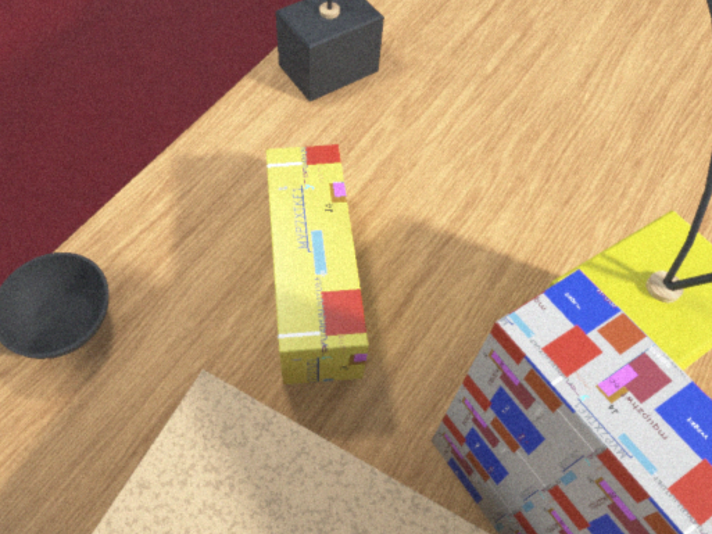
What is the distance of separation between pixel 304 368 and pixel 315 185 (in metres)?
0.152

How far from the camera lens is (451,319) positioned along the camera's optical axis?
1.849ft

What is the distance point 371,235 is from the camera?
60.1cm

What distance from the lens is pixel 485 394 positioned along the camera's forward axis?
1.257ft

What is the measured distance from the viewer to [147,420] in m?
0.503

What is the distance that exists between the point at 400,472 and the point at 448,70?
433 millimetres

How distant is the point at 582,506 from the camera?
35.1cm

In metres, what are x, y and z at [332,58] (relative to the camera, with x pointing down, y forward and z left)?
(-0.212, 0.646, 0.024)

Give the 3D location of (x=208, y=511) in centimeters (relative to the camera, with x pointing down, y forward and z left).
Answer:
(15.3, 41.3, 9.3)

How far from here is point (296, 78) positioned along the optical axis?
0.679 metres

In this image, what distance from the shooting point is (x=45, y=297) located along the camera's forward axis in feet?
1.781

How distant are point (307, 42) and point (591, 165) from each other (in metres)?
0.303

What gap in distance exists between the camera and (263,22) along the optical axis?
1.644 metres
